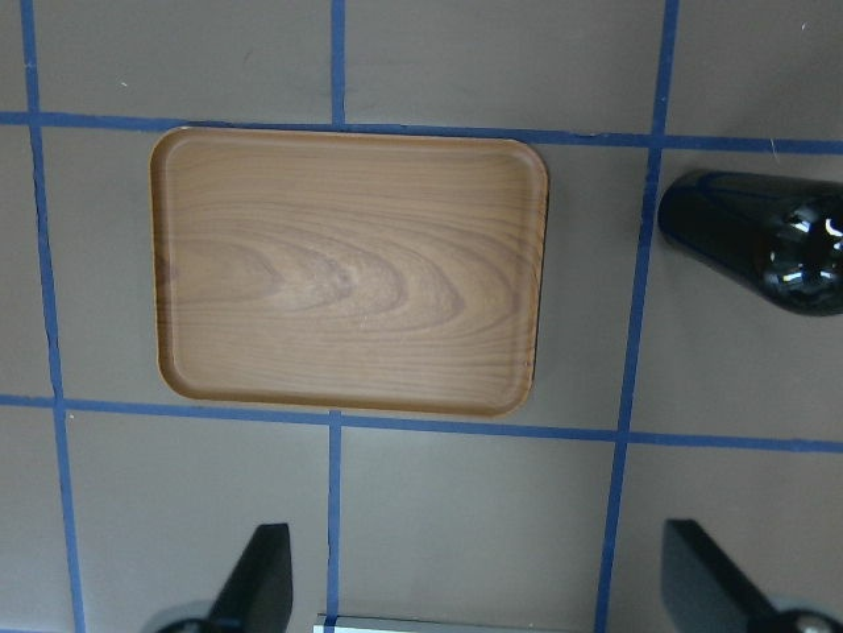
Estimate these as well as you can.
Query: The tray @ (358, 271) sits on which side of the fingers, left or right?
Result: left
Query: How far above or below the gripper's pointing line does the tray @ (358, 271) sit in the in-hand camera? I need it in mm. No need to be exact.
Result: up 60
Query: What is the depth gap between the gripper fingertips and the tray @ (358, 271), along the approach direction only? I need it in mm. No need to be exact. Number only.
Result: 339
